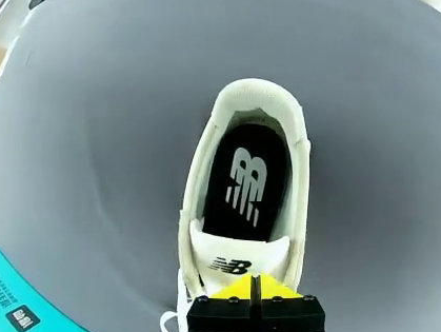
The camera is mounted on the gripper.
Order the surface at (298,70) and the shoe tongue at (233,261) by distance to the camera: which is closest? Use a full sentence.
Of the surface at (298,70) and the shoe tongue at (233,261), the camera is closer to the shoe tongue at (233,261).
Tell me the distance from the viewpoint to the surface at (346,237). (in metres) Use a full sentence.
Along the camera's viewing axis, the surface at (346,237) is 0.190 metres out.
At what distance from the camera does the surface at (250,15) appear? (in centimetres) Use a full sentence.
The surface at (250,15) has a depth from the camera of 22.9 centimetres.
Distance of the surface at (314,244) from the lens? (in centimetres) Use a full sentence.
The range from the camera to the surface at (314,244) is 19.5 centimetres.
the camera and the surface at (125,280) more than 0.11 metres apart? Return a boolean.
True
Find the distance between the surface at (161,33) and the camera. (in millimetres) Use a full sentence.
The distance from the camera to the surface at (161,33) is 249 millimetres.
